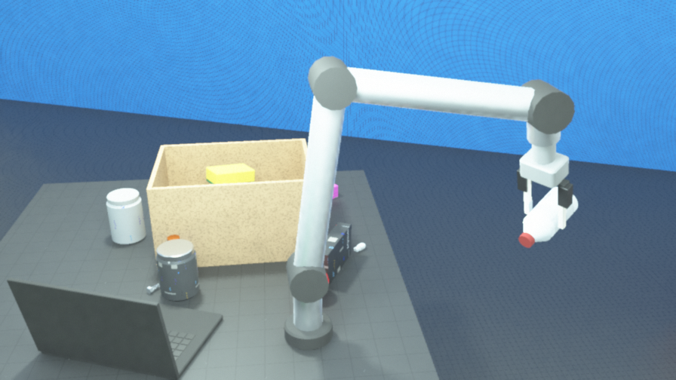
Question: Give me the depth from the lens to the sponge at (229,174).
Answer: 5.6 ft

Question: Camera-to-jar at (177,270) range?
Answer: 4.9 ft

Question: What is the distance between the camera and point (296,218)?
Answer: 5.4 ft

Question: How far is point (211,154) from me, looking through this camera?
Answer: 6.1 ft

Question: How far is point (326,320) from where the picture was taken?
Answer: 4.6 ft

